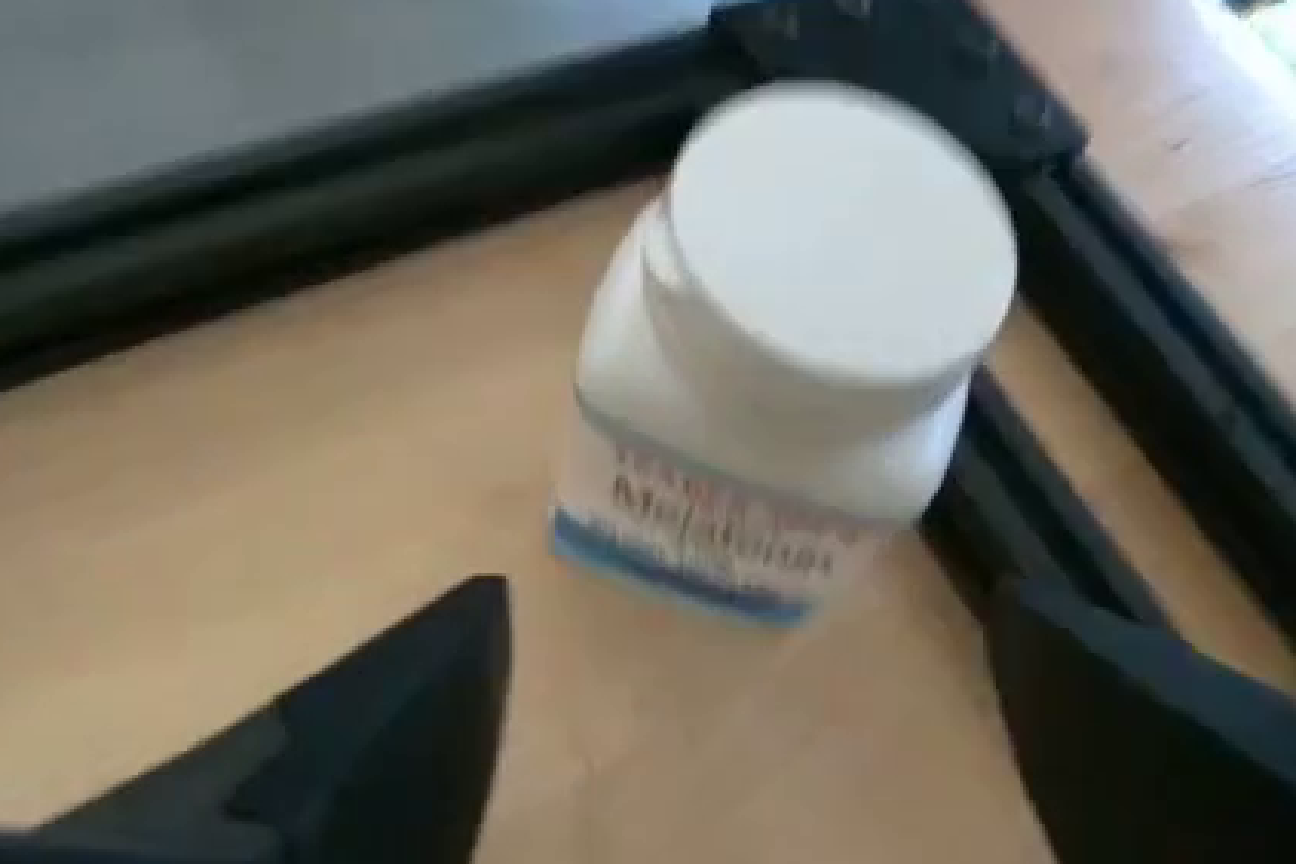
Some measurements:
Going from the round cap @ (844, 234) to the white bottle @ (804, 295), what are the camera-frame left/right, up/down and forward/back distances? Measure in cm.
0.5 centimetres to the left / 0.7 centimetres down / 0.5 centimetres back
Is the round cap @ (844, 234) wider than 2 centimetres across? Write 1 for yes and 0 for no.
1
